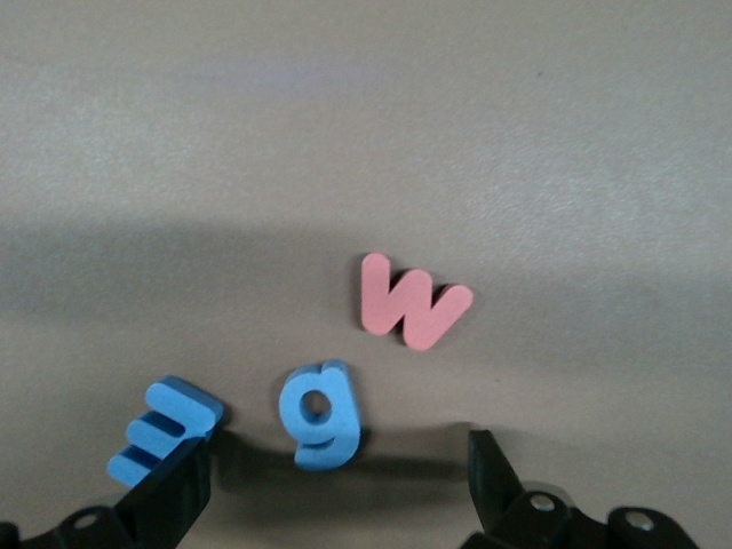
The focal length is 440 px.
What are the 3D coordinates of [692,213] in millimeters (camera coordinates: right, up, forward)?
(106, 21, 144)

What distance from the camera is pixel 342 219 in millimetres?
143

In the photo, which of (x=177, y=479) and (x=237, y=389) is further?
(x=237, y=389)

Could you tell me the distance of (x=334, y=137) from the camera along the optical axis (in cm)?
14.1

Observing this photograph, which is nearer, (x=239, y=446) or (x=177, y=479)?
(x=177, y=479)

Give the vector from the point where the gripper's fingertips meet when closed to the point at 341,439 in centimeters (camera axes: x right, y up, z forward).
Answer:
(0.2, 0.7, -2.1)

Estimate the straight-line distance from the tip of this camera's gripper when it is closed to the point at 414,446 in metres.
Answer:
0.030

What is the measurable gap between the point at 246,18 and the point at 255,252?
0.240 feet

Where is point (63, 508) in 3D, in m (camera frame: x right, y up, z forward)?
(-0.106, -0.081, 0.153)

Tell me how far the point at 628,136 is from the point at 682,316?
62 millimetres

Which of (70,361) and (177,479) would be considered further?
(70,361)

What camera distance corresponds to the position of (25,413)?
0.490ft

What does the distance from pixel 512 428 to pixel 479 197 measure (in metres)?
0.079

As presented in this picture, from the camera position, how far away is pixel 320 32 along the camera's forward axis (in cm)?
13.8

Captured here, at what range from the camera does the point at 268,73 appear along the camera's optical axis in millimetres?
139

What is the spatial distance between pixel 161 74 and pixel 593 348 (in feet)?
0.545

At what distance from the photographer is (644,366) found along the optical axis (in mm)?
148

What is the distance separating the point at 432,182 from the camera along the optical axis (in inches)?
5.61

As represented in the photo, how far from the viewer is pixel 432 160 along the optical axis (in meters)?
0.142

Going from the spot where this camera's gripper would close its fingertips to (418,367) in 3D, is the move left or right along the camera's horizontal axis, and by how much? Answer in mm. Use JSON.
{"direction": "right", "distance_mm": 27}

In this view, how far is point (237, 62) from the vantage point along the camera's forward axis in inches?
5.45

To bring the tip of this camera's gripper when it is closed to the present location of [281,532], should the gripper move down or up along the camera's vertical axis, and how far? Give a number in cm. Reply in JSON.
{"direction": "down", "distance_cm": 3.0}

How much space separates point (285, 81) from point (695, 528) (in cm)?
20.6

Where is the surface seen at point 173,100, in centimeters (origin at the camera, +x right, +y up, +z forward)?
(-6.2, 5.6, 13.9)

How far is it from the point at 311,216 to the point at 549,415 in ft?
0.343
